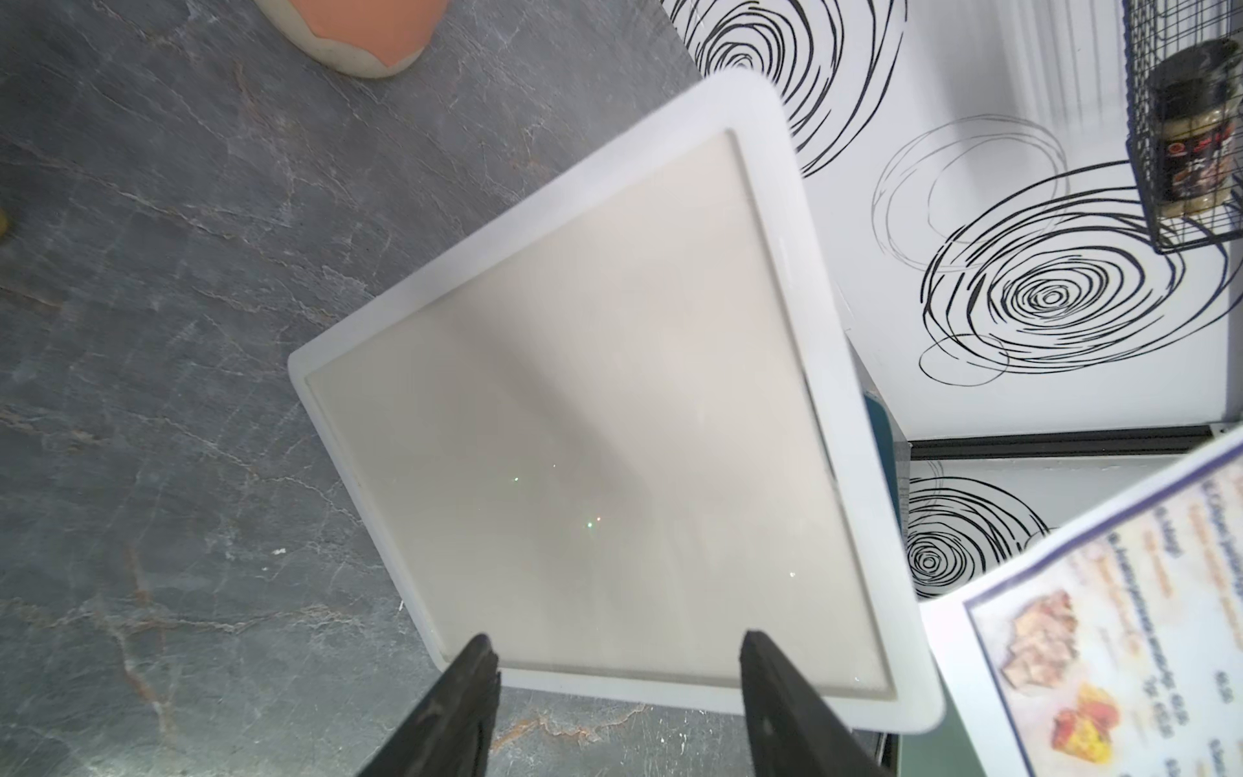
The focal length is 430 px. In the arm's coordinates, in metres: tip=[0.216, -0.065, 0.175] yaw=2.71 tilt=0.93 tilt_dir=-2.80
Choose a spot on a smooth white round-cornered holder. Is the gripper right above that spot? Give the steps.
Smooth white round-cornered holder: pixel (589, 416)
Where the gripper would land: (395, 542)
Offset right in the picture ~ 0.019 m
Offset up in the picture ~ 0.050 m
Picture right, in the arm's axes = (cos(yaw), sin(yaw)) = (cos(2.71), sin(2.71)) = (-0.908, 0.418)
Picture up, in the arm's axes = (-sin(yaw), cos(yaw)) = (-0.418, -0.908)
Move = offset right * picture right + offset up * picture up = 0.019 * (-0.908, 0.418) + 0.050 * (-0.418, -0.908) = (-0.038, -0.037) m
New position = tip + move = (0.216, -0.065) + (-0.038, -0.037) = (0.178, -0.102) m
Length of the move = sqrt((-0.038)**2 + (-0.037)**2) = 0.053 m
Lined up (within 0.02 m)? 0.053 >= 0.02, so no
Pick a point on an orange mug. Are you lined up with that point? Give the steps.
Orange mug: pixel (364, 36)
Where the gripper would land: (395, 542)
Offset right in the picture ~ -0.029 m
Offset up in the picture ~ 0.222 m
Picture right, in the arm's axes = (cos(yaw), sin(yaw)) = (cos(2.71), sin(2.71)) = (-0.908, 0.418)
Picture up, in the arm's axes = (-sin(yaw), cos(yaw)) = (-0.418, -0.908)
Move = offset right * picture right + offset up * picture up = -0.029 * (-0.908, 0.418) + 0.222 * (-0.418, -0.908) = (-0.066, -0.214) m
New position = tip + move = (0.216, -0.065) + (-0.066, -0.214) = (0.150, -0.279) m
Length of the move = sqrt((-0.066)**2 + (-0.214)**2) = 0.224 m
Lined up (within 0.02 m)? 0.224 >= 0.02, so no
